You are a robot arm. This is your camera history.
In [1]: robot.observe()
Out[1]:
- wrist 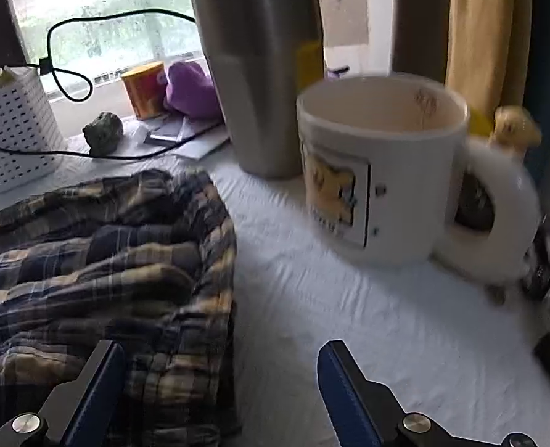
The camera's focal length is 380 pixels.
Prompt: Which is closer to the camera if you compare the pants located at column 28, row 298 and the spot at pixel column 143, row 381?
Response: The spot at pixel column 143, row 381

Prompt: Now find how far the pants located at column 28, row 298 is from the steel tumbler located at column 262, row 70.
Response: 199 millimeters

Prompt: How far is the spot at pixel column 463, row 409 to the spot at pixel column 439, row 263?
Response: 91 millimeters

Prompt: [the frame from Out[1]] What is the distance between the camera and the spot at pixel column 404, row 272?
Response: 208 millimeters

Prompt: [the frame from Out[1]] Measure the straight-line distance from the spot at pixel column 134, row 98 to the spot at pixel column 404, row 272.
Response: 397 millimeters

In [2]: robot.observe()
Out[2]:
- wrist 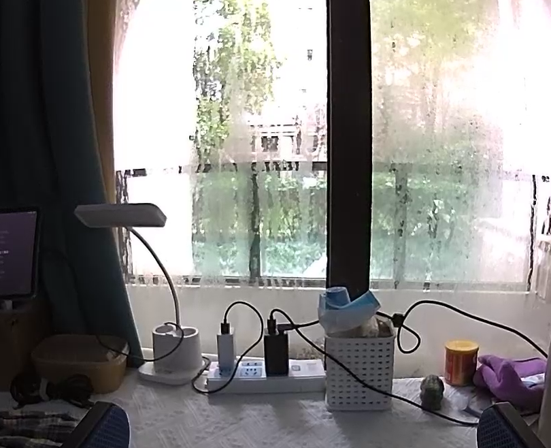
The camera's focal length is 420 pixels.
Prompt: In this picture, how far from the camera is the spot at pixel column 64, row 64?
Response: 573 millimeters

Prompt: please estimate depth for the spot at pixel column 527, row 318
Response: 717 millimeters

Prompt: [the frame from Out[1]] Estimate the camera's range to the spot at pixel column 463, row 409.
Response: 139 millimeters

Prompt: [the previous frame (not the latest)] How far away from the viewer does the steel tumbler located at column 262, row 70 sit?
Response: 242 millimeters

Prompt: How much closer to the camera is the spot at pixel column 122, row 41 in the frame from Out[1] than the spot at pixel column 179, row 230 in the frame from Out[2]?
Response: 280 millimeters

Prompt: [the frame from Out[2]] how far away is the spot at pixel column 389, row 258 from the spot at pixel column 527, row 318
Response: 326 millimeters

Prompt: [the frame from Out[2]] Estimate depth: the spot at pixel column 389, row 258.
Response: 725 millimeters

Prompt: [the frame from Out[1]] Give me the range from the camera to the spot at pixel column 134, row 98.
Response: 448 millimeters

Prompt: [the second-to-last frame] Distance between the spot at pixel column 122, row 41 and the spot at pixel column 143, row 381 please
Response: 541 millimeters

